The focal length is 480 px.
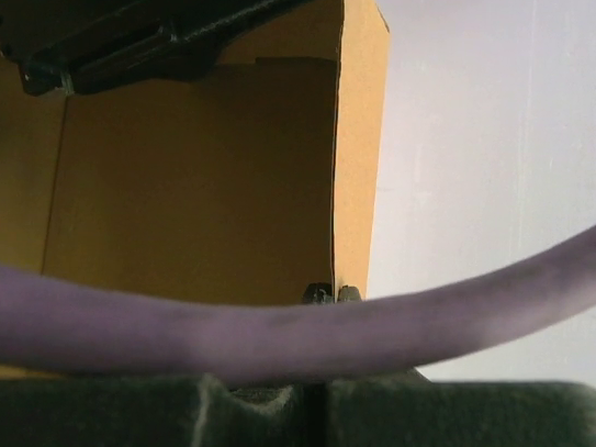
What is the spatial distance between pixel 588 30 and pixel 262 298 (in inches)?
20.79

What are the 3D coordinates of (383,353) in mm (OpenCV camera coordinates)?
(12, 17, 62)

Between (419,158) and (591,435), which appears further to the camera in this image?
(419,158)

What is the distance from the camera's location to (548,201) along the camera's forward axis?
0.526 metres

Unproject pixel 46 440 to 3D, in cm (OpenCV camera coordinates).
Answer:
(-1.6, 1.4, 3.2)

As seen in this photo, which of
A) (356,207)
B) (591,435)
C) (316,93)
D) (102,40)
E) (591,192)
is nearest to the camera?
(591,435)

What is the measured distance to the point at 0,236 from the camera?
0.760 feet

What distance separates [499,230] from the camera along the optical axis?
552 mm

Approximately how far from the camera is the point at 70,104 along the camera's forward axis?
0.235 metres

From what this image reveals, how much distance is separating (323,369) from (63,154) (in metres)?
0.213

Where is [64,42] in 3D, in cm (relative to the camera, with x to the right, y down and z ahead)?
(-6.2, -4.8, 13.5)

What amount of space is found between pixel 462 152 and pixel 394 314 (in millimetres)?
555

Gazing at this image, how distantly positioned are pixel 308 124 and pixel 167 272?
8.9 centimetres

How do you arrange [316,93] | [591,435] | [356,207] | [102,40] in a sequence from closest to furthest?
[591,435] < [102,40] < [356,207] < [316,93]

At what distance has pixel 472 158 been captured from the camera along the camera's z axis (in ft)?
1.865

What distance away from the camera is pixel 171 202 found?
0.706 feet

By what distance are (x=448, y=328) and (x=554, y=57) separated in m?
0.580

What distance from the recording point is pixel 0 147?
0.229m

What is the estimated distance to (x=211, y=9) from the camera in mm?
133

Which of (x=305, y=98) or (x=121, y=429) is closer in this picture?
(x=121, y=429)

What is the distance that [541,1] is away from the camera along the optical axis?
0.534 m

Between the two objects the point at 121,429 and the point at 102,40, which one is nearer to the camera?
the point at 121,429

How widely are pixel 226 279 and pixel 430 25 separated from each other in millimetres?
518
